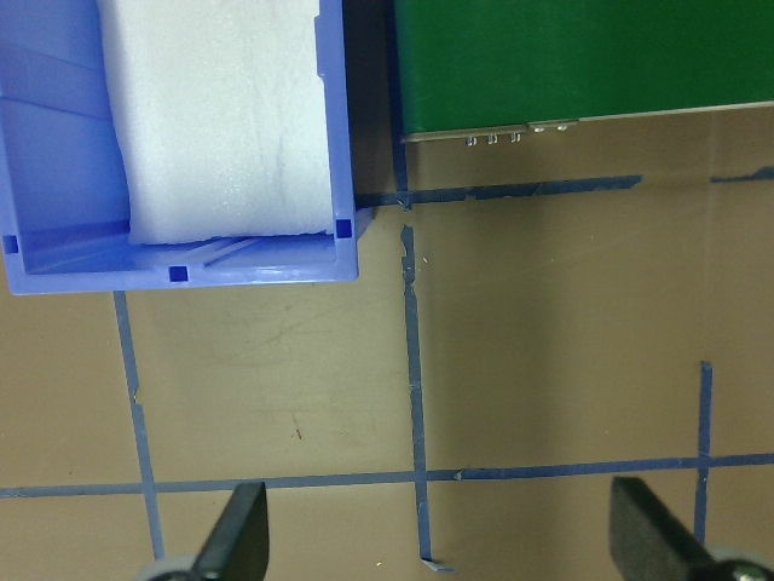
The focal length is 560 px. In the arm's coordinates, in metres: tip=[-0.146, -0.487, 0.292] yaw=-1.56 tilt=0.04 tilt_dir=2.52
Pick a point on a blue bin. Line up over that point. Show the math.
Blue bin: at (63, 180)
Spot straight below the gripper: (417, 308)
Error right in the image ≈ -0.223 m
Error up in the image ≈ 0.103 m
Image right, in the arm's axes = (cos(yaw), sin(yaw)) = (cos(-1.56), sin(-1.56)) = (0.011, -1.000)
Image up, in the arm's axes = (-sin(yaw), cos(yaw)) = (1.000, 0.011)
Move = error right * image right + error up * image up = -0.223 * (0.011, -1.000) + 0.103 * (1.000, 0.011) = (0.101, 0.224) m
New position = tip + move = (-0.146, -0.487) + (0.101, 0.224) = (-0.045, -0.263) m
Length of the move = sqrt(0.101^2 + 0.224^2) = 0.246 m
Lined up before the move (within 0.02 m)? 0.246 >= 0.02, so no
